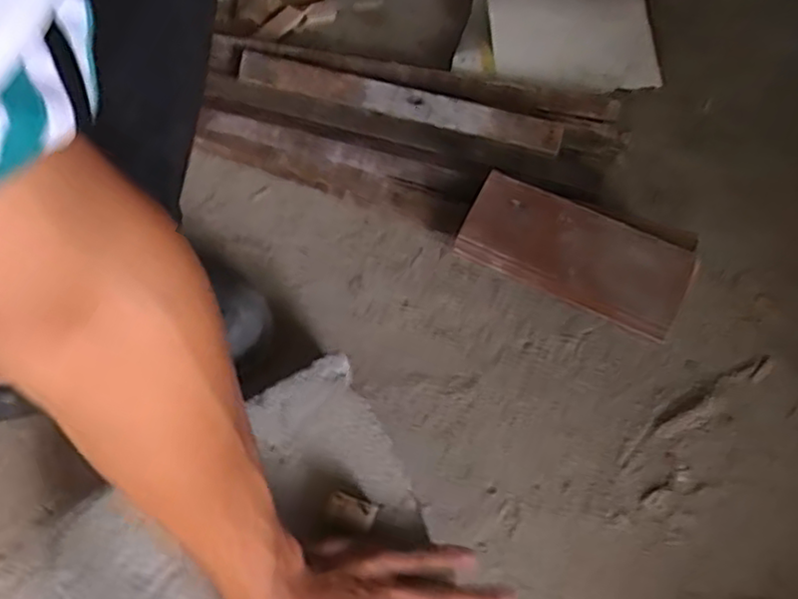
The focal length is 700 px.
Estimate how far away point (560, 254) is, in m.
0.615
